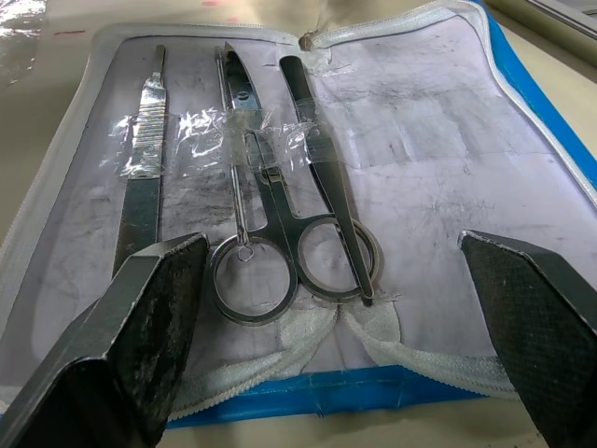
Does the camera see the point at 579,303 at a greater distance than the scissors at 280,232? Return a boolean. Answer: False
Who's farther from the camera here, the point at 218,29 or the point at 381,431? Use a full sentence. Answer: Of the two, the point at 218,29 and the point at 381,431, the farther is the point at 218,29.
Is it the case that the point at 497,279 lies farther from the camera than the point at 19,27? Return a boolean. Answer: False
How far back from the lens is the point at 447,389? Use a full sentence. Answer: From the look of it, the point at 447,389 is 0.080 meters from the camera.
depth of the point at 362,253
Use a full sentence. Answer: The camera sees the point at 362,253 at a depth of 0.100 meters.
